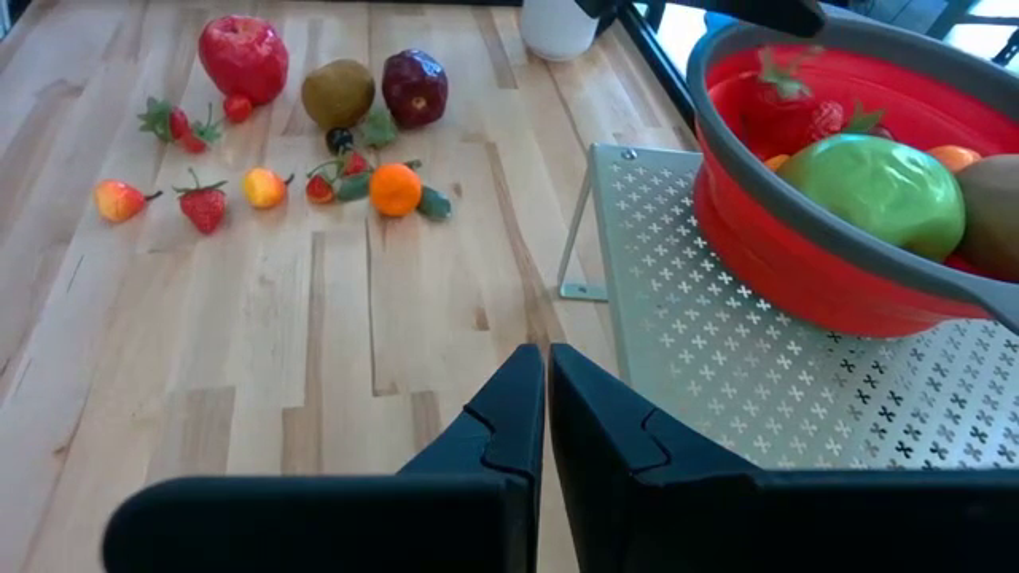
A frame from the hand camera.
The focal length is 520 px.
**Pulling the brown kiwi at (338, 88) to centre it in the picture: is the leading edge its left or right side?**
right

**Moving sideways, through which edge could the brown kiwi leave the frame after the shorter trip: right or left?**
left

